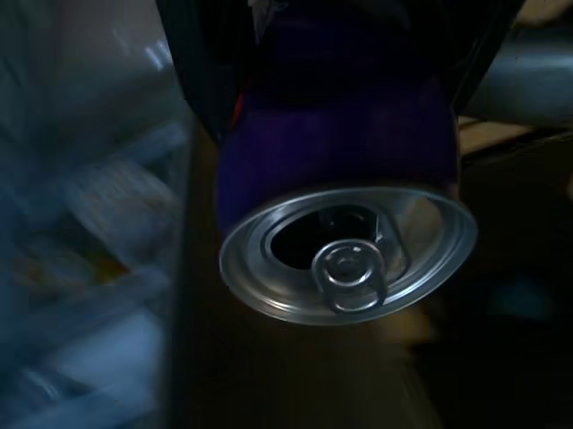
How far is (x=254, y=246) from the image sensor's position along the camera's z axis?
0.229 feet

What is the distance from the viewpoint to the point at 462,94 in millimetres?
70

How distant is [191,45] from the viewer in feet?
0.198

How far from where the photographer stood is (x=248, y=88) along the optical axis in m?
0.068

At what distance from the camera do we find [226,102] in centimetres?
6.6

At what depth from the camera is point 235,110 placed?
0.069 meters

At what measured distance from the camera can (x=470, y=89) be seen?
0.070 meters

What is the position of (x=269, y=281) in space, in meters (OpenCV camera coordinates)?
(-0.002, 0.015, 0.078)

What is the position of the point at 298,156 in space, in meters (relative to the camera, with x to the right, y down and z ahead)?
(0.003, -0.010, 0.058)

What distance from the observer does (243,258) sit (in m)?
0.071

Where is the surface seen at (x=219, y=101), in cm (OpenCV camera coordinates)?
(-1.1, -2.1, 6.6)

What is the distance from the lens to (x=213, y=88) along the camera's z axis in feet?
0.210
